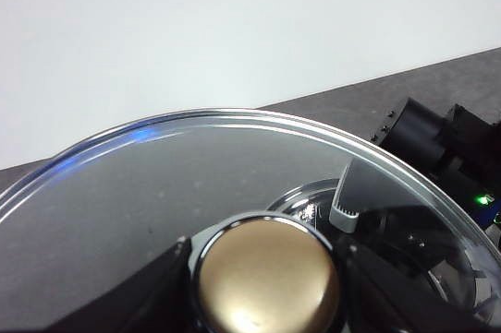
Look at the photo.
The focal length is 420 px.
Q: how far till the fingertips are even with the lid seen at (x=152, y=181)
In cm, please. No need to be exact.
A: 8 centimetres
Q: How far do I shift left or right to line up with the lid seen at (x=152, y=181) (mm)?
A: 56 millimetres to the left
